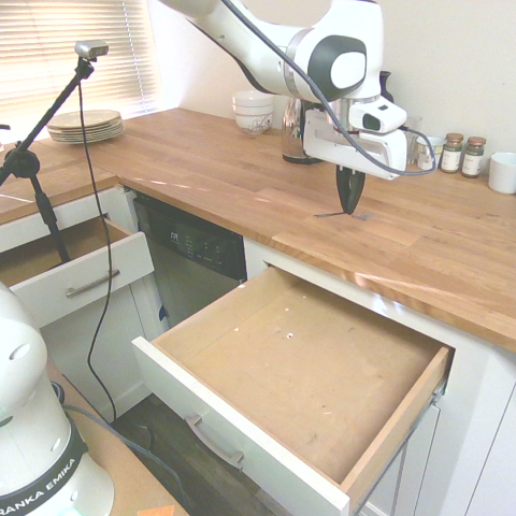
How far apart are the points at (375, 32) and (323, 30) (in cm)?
9.4
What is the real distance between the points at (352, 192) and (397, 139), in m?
0.142
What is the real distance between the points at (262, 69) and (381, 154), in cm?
22.7
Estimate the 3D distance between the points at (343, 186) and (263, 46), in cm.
27.8
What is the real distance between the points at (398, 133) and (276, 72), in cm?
21.2
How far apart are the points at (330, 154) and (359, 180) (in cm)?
7.0
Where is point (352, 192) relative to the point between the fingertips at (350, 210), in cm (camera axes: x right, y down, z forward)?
-0.2, -2.8, -3.7
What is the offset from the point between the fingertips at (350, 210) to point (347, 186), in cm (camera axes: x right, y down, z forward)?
-1.0, -4.0, -3.3
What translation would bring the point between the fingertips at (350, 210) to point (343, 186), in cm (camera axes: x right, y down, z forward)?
-1.7, -4.1, -2.9
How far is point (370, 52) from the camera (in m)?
0.623
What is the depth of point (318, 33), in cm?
56.6
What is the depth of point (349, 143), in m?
0.724
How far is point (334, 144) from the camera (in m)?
0.745
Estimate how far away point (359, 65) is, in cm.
59.5
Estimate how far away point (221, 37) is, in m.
0.567
